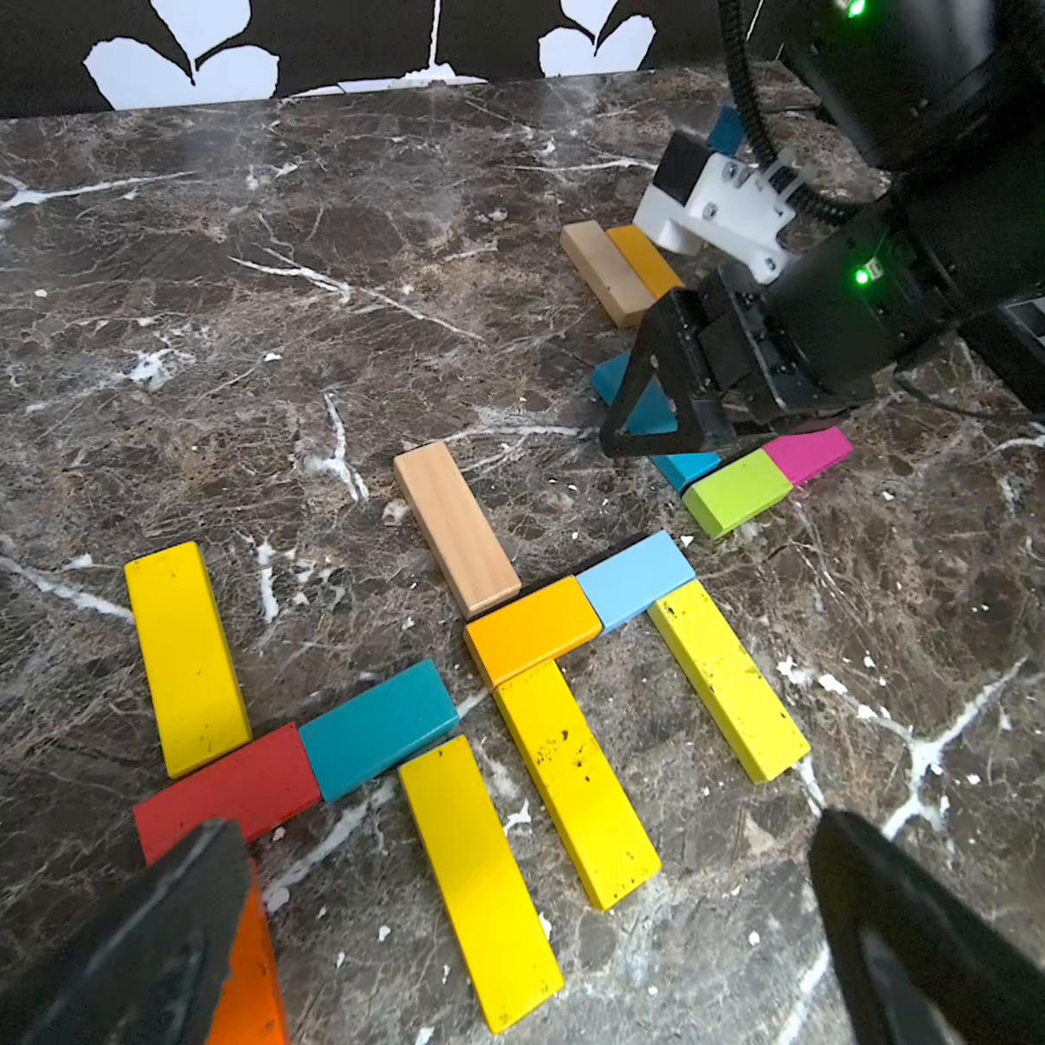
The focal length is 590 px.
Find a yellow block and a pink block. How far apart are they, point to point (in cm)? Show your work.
Yellow block: pixel (485, 894), depth ≈ 22.0 cm
Pink block: pixel (805, 455), depth ≈ 36.1 cm
Gap across the image ≈ 25.2 cm
Depth gap = 36.1 - 22.0 = 14.1 cm
Total distance = √(gap across the image² + depth gap²) = √(25.2² + 14.1²) = 28.9 cm
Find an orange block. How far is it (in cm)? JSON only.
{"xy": [252, 1003], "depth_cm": 19.4}
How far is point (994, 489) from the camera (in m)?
0.396
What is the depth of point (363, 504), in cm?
30.6
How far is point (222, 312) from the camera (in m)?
0.354
